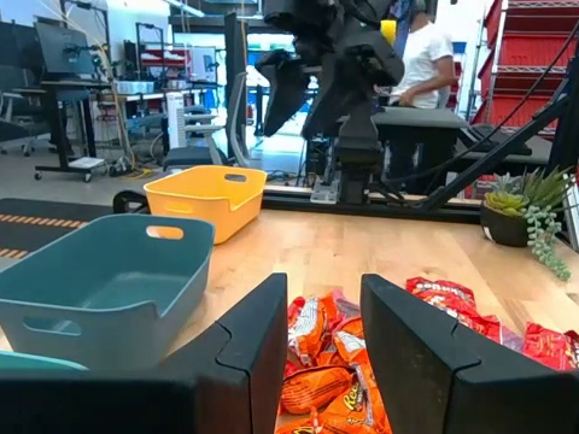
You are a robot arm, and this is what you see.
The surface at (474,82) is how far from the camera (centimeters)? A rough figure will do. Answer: 248 centimeters
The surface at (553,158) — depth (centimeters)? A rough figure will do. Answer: 67 centimeters
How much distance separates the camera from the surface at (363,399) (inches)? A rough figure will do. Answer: 11 inches
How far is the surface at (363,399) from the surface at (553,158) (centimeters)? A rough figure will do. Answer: 61 centimeters
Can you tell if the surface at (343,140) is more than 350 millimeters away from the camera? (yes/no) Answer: yes
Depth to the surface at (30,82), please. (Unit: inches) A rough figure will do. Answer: 151 inches
